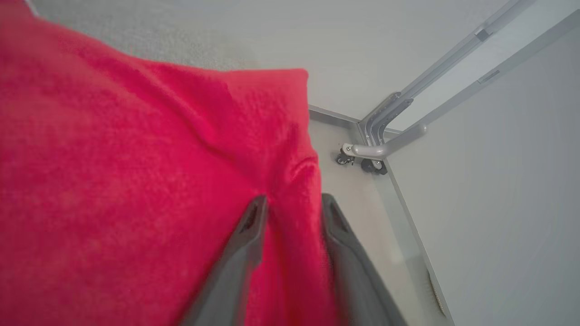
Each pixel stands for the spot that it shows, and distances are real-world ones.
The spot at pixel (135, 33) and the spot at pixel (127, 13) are 28 mm apart.
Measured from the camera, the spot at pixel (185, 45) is 192 mm away.
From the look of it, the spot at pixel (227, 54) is 223 mm from the camera.
